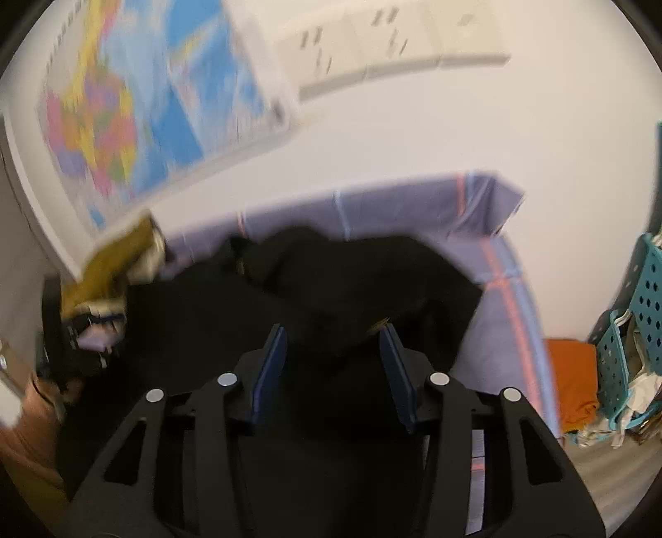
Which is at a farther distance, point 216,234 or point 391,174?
point 216,234

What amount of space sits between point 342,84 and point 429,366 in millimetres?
307

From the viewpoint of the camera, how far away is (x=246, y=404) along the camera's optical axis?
70mm

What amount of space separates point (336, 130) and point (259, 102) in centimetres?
11.5

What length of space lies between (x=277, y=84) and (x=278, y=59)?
3.6 centimetres

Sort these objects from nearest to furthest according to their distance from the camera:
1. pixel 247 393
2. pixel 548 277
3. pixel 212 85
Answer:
1. pixel 247 393
2. pixel 212 85
3. pixel 548 277

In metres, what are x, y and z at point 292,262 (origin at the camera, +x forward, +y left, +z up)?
(0.271, 0.040, 0.009)

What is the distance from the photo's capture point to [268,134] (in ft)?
1.035

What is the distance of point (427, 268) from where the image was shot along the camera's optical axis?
0.703ft

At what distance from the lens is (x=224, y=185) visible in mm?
388

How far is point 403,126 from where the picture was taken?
0.879 feet

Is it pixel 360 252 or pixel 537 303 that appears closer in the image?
pixel 360 252

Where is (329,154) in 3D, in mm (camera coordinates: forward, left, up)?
(318, 2, 154)

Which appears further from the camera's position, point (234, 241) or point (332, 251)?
point (234, 241)

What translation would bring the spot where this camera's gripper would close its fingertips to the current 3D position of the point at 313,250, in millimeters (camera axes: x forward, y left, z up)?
(144, 20, 58)

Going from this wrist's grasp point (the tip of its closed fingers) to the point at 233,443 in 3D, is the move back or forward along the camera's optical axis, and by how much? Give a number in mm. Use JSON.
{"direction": "back", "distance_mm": 73}

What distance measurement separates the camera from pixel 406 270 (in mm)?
219

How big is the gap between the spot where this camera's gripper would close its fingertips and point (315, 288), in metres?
0.115

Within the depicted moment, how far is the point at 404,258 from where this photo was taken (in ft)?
0.750

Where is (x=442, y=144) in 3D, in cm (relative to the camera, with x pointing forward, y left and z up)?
(26.7, -13.8, 15.5)

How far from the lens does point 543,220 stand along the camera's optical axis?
28.0 cm

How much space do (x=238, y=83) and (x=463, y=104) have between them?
0.960 ft

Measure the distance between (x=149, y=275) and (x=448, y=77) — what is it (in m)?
0.611

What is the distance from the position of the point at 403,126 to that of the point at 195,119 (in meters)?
0.312

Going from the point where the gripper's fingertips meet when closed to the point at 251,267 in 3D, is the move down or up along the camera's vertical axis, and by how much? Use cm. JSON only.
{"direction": "up", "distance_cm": 4.1}

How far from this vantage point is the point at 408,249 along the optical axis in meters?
0.235

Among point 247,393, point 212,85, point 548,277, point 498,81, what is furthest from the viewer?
point 548,277
